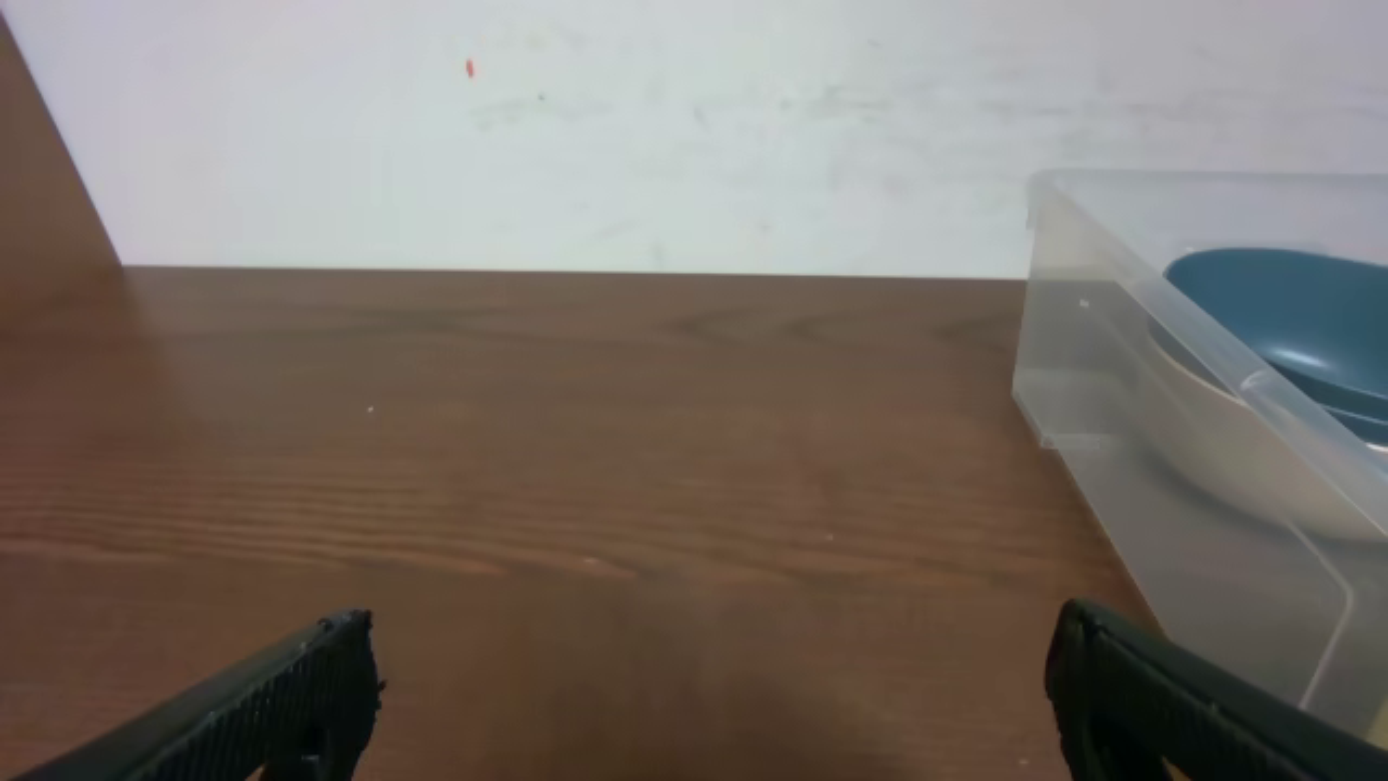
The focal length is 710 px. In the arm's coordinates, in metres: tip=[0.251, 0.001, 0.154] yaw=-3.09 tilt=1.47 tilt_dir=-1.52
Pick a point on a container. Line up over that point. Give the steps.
Container: pixel (1230, 484)
Spot straight below the gripper: below the image
Error right in the image ≈ 0.189 m
Error up in the image ≈ 0.127 m
Image right, in the arm's axes = (cos(yaw), sin(yaw)) = (cos(-3.09), sin(-3.09)) = (-0.999, -0.052)
Image up, in the arm's axes = (-sin(yaw), cos(yaw)) = (0.052, -0.999)
Move = error right × image right + error up × image up = 0.189 × (-0.999, -0.052) + 0.127 × (0.052, -0.999) = (-0.182, -0.137) m
Goal = tip + move = (0.251, 0.001) + (-0.182, -0.137) = (0.069, -0.136) m
Length of the move = √((-0.182)² + (-0.137)²) = 0.228 m
Already lined up (within 0.02 m)? 0.228 ≥ 0.02, so no
